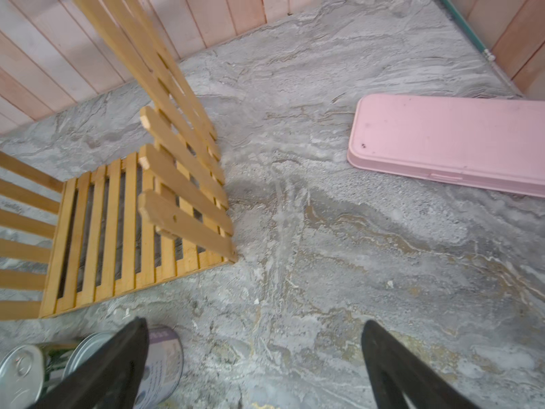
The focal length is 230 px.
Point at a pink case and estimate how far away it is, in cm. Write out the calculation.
Position in the image: (517, 147)
Opposite edges: (469, 185), (474, 98)
Size in pixels = sqrt((474 - 469)^2 + (185 - 98)^2) = 87 px
True size: about 9.0 cm
Depth = focal length * true size / size in pixels = 230 * 9.0 / 87 = 23.8 cm
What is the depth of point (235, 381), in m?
0.24
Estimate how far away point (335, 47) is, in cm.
37.7
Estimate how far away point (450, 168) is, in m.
0.23
